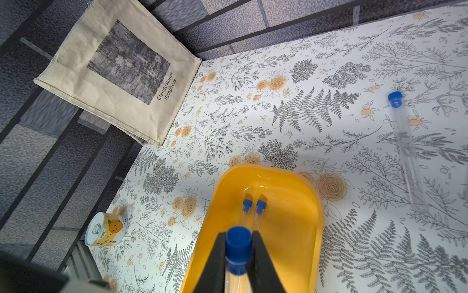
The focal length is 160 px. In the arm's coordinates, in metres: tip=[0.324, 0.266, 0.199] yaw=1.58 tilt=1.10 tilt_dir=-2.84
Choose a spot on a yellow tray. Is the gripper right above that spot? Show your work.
Yellow tray: at (290, 241)
Where the gripper would land: (302, 251)
Gap right in the image ≈ -0.015 m
Gap up in the image ≈ 0.012 m
Image right, in the arm's axes = (cos(yaw), sin(yaw)) = (cos(1.58), sin(1.58)) = (-0.009, 1.000)
Image up, in the arm's axes = (-sin(yaw), cos(yaw)) = (-1.000, -0.009)
Move = gap right * image right + gap up * image up = -0.015 * (-0.009, 1.000) + 0.012 * (-1.000, -0.009) = (-0.012, -0.015) m
Target = tip + move = (0.324, 0.266) + (-0.012, -0.015) = (0.312, 0.251) m
Length of the move = sqrt((-0.012)^2 + (-0.015)^2) = 0.019 m
Lined up (within 0.02 m)? 0.019 < 0.02, so yes
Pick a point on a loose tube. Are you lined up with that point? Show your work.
Loose tube: at (405, 141)
Where the gripper would land: (302, 251)
Gap right in the image ≈ 0.161 m
Gap up in the image ≈ 0.121 m
Image right, in the arm's axes = (cos(yaw), sin(yaw)) = (cos(1.58), sin(1.58)) = (-0.009, 1.000)
Image up, in the arm's axes = (-sin(yaw), cos(yaw)) = (-1.000, -0.009)
Move = gap right * image right + gap up * image up = 0.161 * (-0.009, 1.000) + 0.121 * (-1.000, -0.009) = (-0.122, 0.160) m
Target = tip + move = (0.324, 0.266) + (-0.122, 0.160) = (0.202, 0.426) m
Length of the move = sqrt((-0.122)^2 + 0.160^2) = 0.201 m
Lined up (within 0.02 m)? 0.201 >= 0.02, so no
